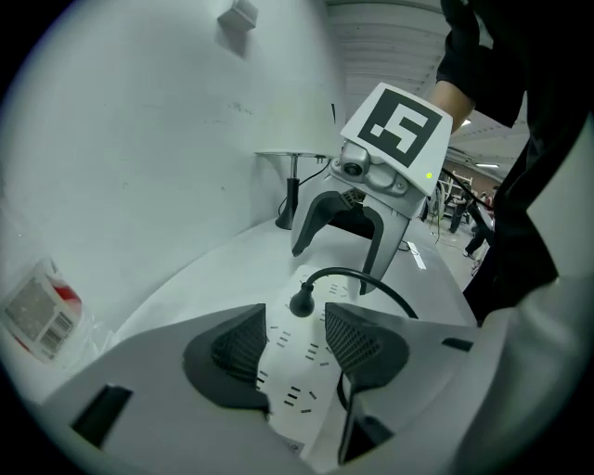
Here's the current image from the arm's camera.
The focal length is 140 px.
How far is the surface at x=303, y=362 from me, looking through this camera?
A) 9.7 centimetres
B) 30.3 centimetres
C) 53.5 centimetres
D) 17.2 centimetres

A)

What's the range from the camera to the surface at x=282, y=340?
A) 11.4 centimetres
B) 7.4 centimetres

A)

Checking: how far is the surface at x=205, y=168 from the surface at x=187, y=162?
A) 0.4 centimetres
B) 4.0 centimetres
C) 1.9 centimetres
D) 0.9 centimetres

B)

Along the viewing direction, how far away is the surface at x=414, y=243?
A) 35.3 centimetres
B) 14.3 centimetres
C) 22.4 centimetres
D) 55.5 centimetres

A)

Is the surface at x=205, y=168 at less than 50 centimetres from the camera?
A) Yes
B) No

A)

